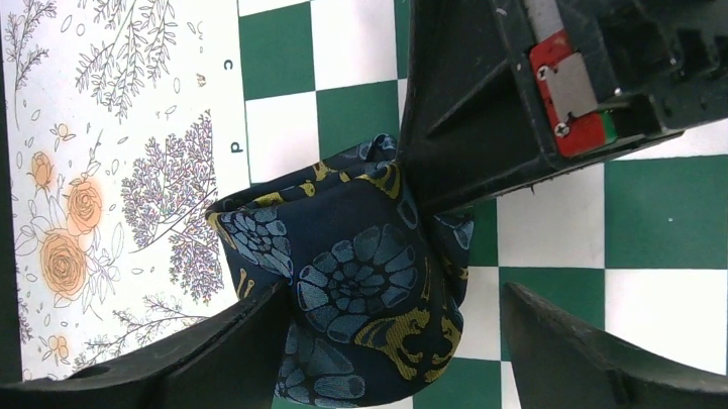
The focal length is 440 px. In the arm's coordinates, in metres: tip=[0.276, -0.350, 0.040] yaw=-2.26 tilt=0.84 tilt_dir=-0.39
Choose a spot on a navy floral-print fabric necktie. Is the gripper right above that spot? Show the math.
Navy floral-print fabric necktie: at (324, 228)
Going straight down, the gripper lands at: (396, 292)
Gap right in the image: about -0.009 m
Gap up in the image: about 0.024 m
Image right, in the arm's axes = (cos(yaw), sin(yaw)) = (cos(-2.26), sin(-2.26)) = (-0.636, -0.772)
Image up, in the arm's axes = (-sin(yaw), cos(yaw)) = (0.772, -0.636)
Move = gap right * image right + gap up * image up = -0.009 * (-0.636, -0.772) + 0.024 * (0.772, -0.636) = (0.024, -0.008) m
Target = tip + move = (0.276, -0.350) + (0.024, -0.008) = (0.300, -0.358) m
Distance to move = sqrt(0.024^2 + (-0.008)^2) = 0.025 m
Lined up (within 0.02 m)? 0.025 >= 0.02, so no
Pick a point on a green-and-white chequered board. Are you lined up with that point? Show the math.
Green-and-white chequered board: at (669, 242)
Going straight down, the gripper lands at: (396, 292)
Gap right in the image: about 0.089 m
Gap up in the image: about 0.018 m
Image right, in the arm's axes = (cos(yaw), sin(yaw)) = (cos(-2.26), sin(-2.26)) = (-0.636, -0.772)
Image up, in the arm's axes = (-sin(yaw), cos(yaw)) = (0.772, -0.636)
Move = gap right * image right + gap up * image up = 0.089 * (-0.636, -0.772) + 0.018 * (0.772, -0.636) = (-0.043, -0.080) m
Target = tip + move = (0.276, -0.350) + (-0.043, -0.080) = (0.233, -0.430) m
Distance to move = sqrt((-0.043)^2 + (-0.080)^2) = 0.091 m
Lined up (within 0.02 m)? 0.091 >= 0.02, so no
